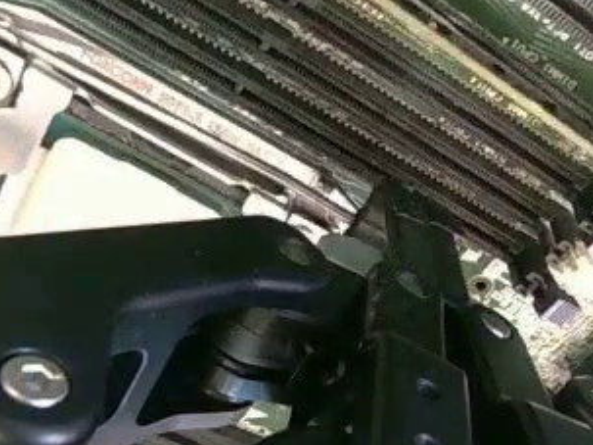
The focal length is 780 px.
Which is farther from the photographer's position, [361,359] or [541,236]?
[541,236]

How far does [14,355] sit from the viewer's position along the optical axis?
0.236 feet

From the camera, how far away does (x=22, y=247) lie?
0.282 ft

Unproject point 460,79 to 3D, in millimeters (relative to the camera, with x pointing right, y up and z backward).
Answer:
(32, 28, -152)

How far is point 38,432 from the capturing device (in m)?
0.066

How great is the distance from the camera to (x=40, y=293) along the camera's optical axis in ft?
0.266

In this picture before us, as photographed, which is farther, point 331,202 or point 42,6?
point 331,202

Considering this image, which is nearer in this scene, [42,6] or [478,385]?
[478,385]

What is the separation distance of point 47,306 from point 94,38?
0.282ft

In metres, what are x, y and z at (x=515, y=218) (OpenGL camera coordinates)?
(0.048, 0.001, -0.168)

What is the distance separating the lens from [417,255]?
13.3cm

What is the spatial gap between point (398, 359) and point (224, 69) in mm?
81

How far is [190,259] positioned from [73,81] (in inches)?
2.83

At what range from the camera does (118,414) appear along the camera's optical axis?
9.1 centimetres

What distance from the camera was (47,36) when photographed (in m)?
0.152

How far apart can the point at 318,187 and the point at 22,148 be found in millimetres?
60

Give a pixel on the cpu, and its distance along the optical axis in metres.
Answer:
[112, 181], 0.163 metres

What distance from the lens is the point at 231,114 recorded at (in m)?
0.160
